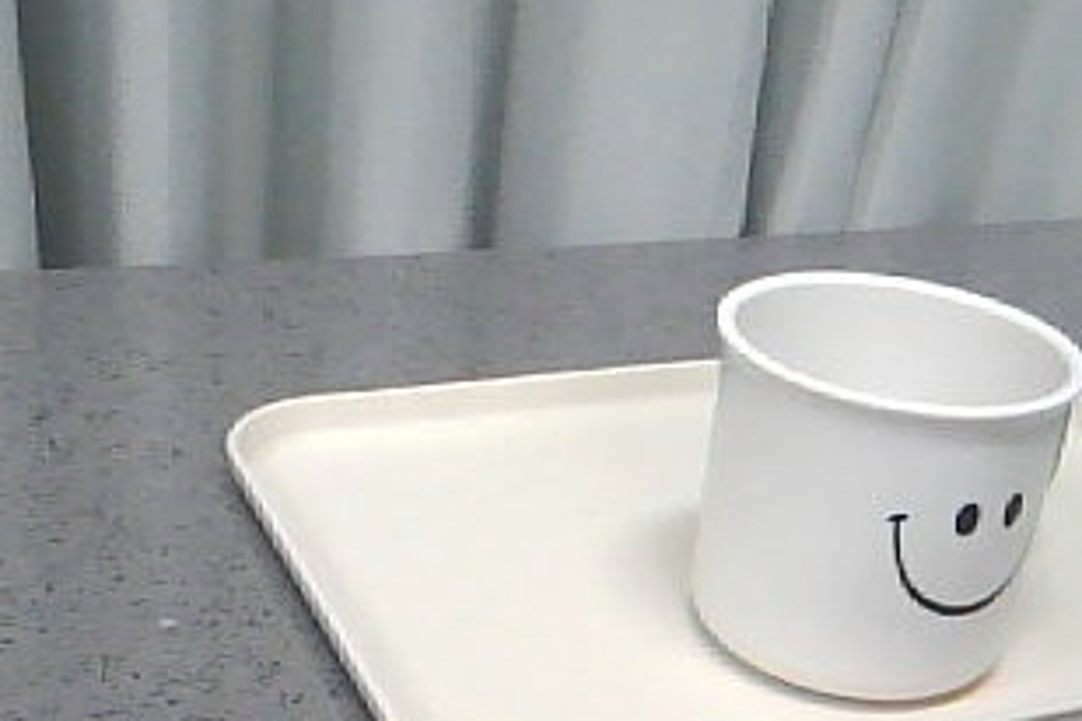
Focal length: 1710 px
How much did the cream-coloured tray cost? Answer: I can't tell the tray's price from the photo.
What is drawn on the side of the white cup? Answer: A smiley face
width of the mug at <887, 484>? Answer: 8.4 centimetres
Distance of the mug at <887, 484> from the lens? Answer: 40.2 centimetres
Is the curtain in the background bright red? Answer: No, the curtain is a pale grey.
